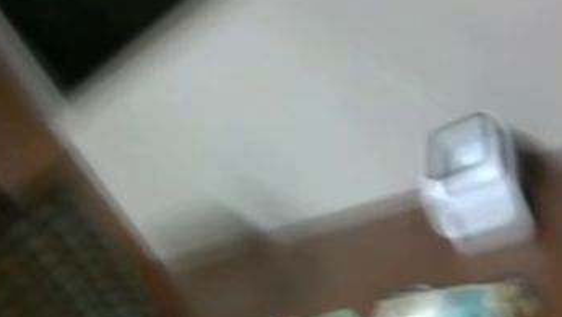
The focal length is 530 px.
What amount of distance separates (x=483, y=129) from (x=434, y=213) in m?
0.105

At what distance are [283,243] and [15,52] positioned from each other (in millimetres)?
669

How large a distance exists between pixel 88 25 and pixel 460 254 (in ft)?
2.546

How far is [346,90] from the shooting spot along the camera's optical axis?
2.274ft

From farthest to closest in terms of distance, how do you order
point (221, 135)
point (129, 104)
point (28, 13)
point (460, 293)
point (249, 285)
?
1. point (28, 13)
2. point (129, 104)
3. point (221, 135)
4. point (249, 285)
5. point (460, 293)

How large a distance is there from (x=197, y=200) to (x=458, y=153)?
558 millimetres

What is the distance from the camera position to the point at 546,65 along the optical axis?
0.543 meters

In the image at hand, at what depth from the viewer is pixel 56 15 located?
3.362 ft

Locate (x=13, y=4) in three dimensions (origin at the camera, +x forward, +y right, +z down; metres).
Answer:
(1.077, -0.497, -0.287)

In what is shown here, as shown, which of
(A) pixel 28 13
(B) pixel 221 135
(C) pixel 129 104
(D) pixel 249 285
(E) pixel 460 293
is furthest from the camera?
(A) pixel 28 13

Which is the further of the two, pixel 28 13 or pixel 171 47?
pixel 28 13

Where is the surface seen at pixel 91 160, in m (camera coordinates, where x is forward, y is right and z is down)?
(1.095, -0.370, 0.006)

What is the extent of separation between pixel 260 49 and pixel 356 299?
0.368 meters

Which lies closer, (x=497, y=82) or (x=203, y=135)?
(x=497, y=82)

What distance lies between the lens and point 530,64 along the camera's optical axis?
55.1cm

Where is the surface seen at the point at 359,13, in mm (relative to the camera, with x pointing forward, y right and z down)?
(635, 95, -171)

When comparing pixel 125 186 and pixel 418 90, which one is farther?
pixel 125 186

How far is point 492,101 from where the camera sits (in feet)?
1.945

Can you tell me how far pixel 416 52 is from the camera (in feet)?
2.022

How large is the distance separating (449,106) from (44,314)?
539 millimetres

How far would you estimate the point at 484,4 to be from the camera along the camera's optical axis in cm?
55.0

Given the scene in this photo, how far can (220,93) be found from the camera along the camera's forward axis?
2.688 ft

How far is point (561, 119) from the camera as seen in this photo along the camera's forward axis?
55.9 centimetres
